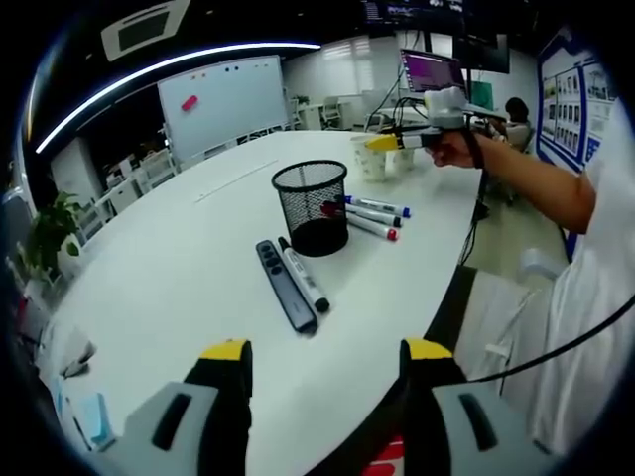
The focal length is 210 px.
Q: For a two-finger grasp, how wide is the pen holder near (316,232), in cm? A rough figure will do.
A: My estimate is 7 centimeters.
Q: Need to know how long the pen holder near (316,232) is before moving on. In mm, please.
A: I'd say 126 millimeters.
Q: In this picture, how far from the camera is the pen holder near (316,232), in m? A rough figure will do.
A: The depth is 0.24 meters.
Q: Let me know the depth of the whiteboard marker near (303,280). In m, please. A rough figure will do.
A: The camera is 0.22 meters from the whiteboard marker near (303,280).
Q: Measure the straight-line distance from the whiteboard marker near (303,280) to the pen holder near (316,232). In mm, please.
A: Close to 59 millimeters.
